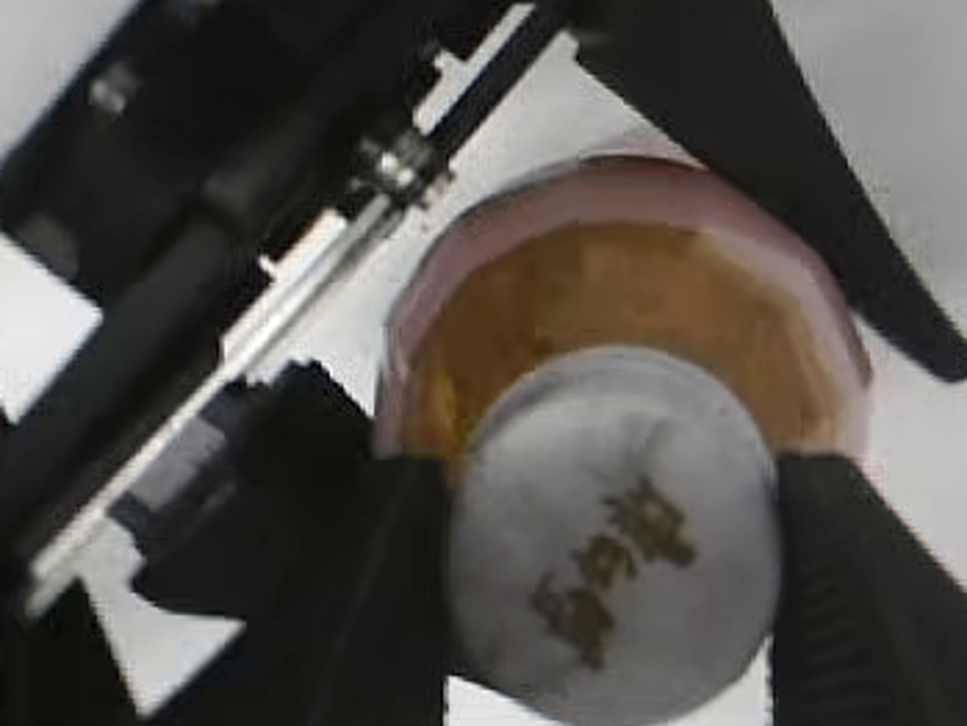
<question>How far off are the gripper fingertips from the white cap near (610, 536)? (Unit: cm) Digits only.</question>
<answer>1.7</answer>
